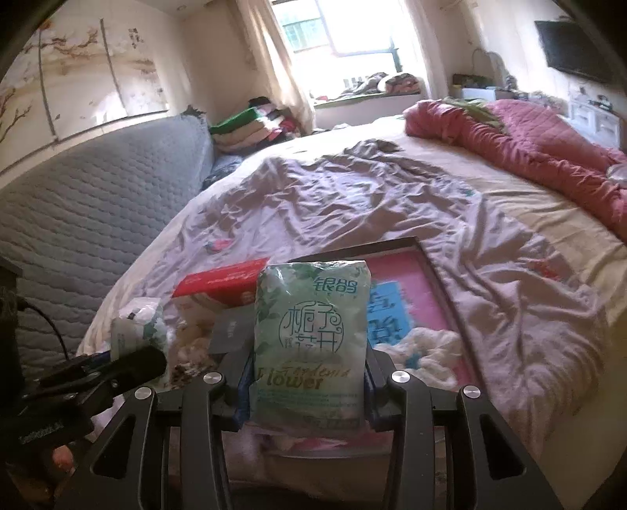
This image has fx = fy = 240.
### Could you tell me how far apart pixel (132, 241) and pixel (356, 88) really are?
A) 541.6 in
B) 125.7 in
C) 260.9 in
B) 125.7 in

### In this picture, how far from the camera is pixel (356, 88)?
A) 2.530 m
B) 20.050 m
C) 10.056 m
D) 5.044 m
A) 2.530 m

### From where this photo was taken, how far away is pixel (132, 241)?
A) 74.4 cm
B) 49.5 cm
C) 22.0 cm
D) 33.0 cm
A) 74.4 cm

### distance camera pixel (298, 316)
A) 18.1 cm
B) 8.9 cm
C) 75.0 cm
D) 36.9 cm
B) 8.9 cm

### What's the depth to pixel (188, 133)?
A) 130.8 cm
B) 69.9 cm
A) 130.8 cm

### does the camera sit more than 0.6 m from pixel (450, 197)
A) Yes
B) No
B) No

